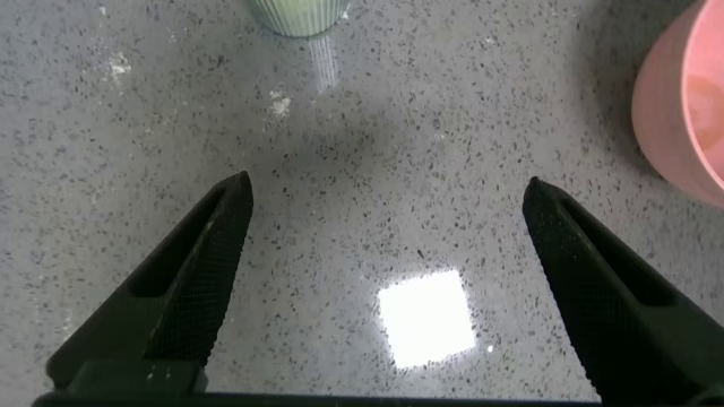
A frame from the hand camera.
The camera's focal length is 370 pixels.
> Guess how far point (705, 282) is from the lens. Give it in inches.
10.2
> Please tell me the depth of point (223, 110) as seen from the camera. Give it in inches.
9.7
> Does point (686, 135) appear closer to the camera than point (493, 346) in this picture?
yes
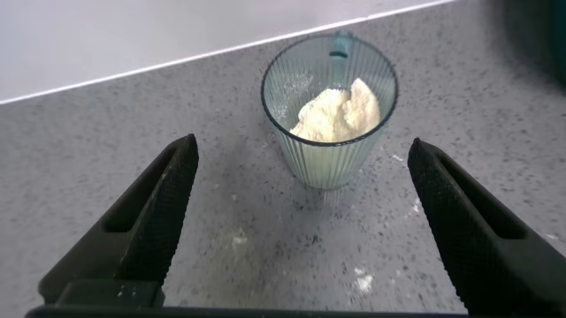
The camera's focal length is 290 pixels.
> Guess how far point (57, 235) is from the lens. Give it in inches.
11.0
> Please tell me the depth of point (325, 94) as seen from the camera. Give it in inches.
9.4
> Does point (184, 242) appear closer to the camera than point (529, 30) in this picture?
yes
